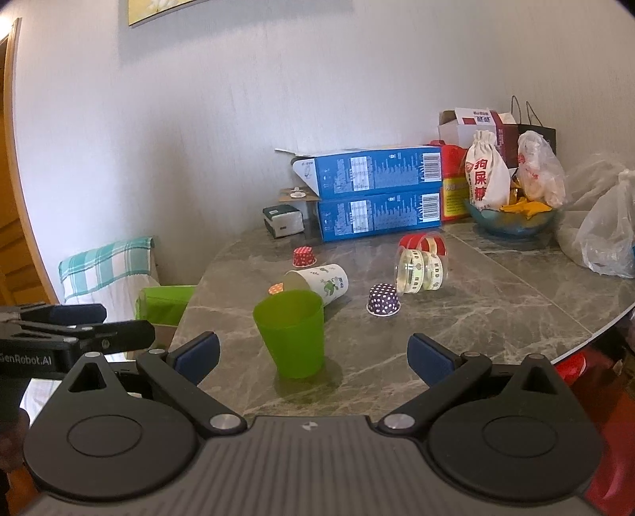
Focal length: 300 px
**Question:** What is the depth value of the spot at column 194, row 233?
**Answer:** 90.3 centimetres

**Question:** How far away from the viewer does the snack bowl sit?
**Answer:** 50.4 centimetres

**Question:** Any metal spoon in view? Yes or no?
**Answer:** No

